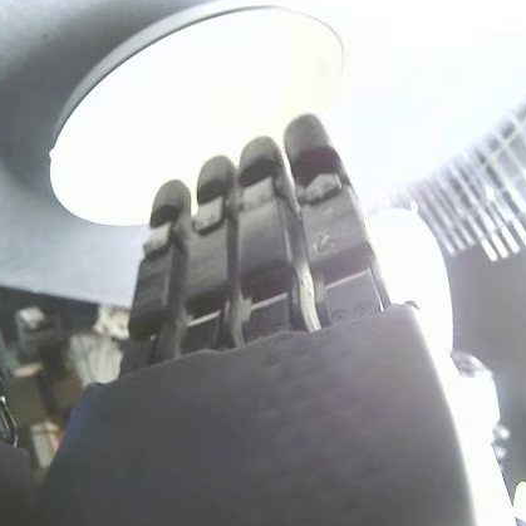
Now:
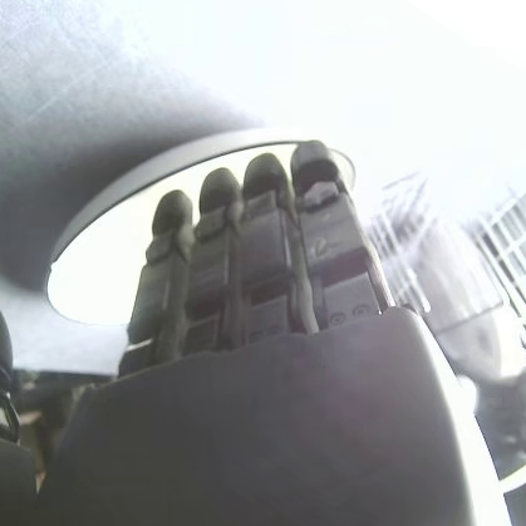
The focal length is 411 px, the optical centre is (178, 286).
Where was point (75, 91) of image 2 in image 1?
out of view
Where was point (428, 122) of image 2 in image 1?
[416, 14]
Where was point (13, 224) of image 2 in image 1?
[3, 105]
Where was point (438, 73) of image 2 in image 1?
out of view
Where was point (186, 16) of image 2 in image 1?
out of view
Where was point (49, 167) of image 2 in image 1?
[36, 36]
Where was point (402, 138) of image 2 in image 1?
[390, 32]
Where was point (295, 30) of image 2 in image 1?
out of view
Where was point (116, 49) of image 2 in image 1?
out of view
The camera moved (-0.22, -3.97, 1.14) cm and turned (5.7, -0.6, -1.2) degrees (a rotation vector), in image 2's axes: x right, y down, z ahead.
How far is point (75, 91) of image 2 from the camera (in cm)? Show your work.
Same point in image 1: out of view, so can't triangulate
Depth ≈ 14.7 cm
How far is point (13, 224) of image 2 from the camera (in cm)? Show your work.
Same point in image 1: (3, 105)
Lens distortion: small
Without the rotation = (3, 105) rotated by (-5.7, 0.6, 1.2) degrees = (18, 149)
Parallax in y = 149 - 224 = -75 px
Pixels from centre = 149 - 286 = -137 px
Depth = (focal length * move down - pixels from centre * move ahead) / parallax = (411 * (-3.97) - (-137) * 1.14) / (-75) = (-1631.67 - (-156.18)) / (-75) = -1475.49 / (-75) = 19.7 cm
